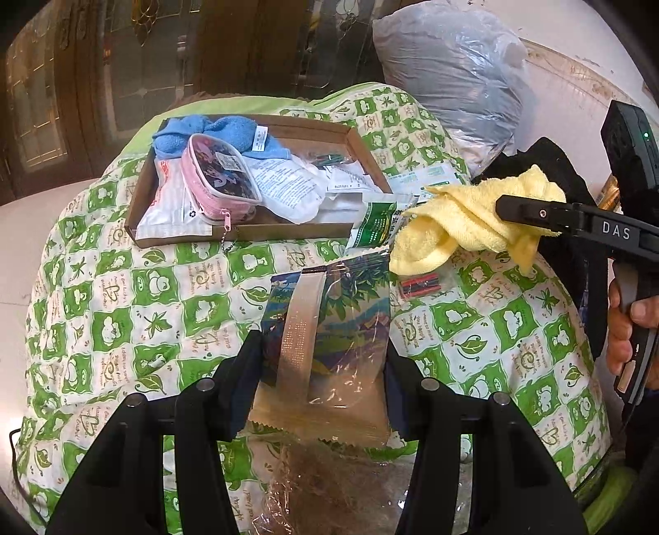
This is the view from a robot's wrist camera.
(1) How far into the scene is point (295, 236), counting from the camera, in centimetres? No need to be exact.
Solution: 27 cm
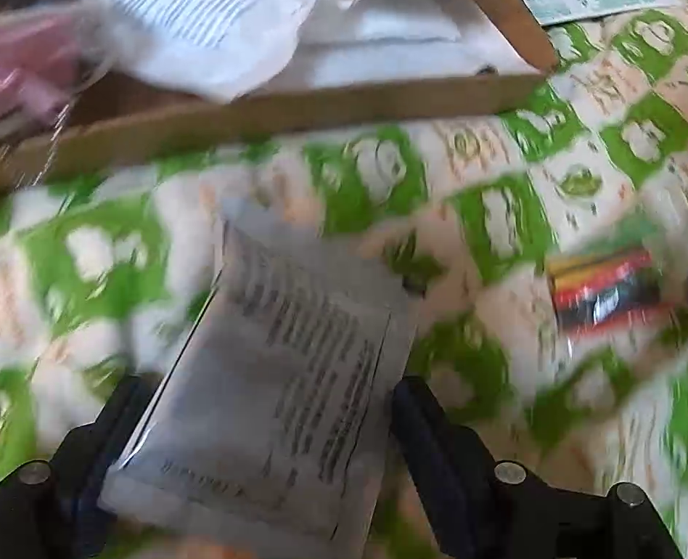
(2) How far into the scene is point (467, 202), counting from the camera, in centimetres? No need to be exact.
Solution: 14 cm
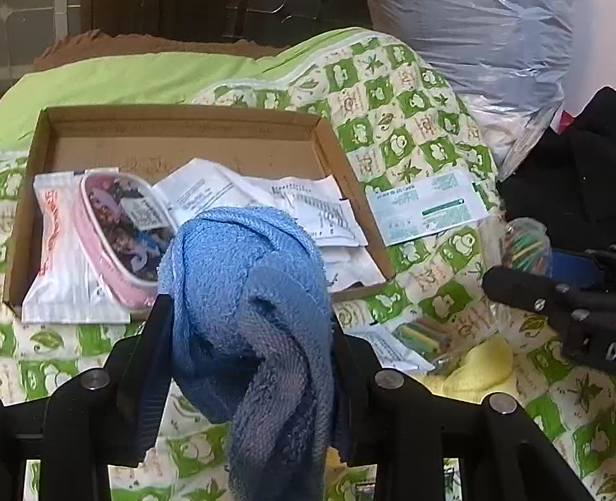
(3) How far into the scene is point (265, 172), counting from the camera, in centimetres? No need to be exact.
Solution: 39 cm
